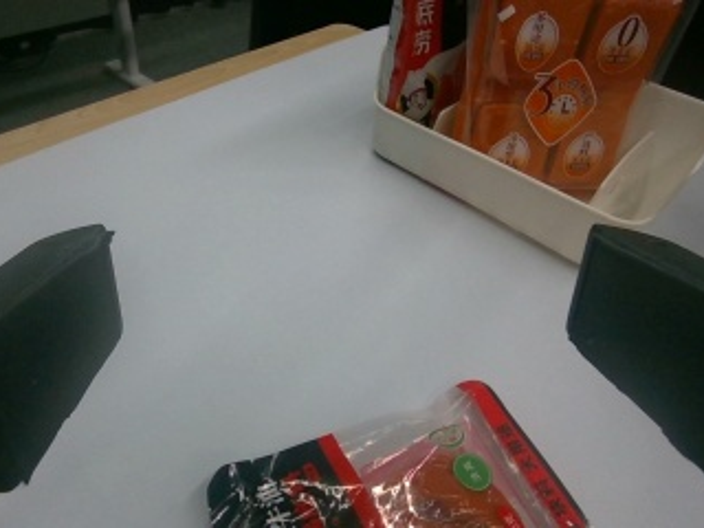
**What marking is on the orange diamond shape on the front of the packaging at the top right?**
It has a large number 3 and a small clock symbol.

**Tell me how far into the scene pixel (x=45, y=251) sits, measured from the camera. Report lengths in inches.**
2.6 inches

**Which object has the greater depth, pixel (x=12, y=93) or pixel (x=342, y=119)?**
pixel (x=12, y=93)

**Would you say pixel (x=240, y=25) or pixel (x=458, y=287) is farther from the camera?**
pixel (x=240, y=25)

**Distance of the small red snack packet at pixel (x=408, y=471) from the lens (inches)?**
8.5 inches

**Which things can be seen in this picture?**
A white table with a wooden edge, a cream tray holding red and orange packets, a clear-windowed snack packet, and two dark gripper fingers.

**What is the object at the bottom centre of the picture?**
A shiny plastic snack packet

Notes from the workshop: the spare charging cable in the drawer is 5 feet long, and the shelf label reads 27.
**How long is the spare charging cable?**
5 feet

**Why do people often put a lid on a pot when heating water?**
A lid traps heat and steam, so the water boils sooner.

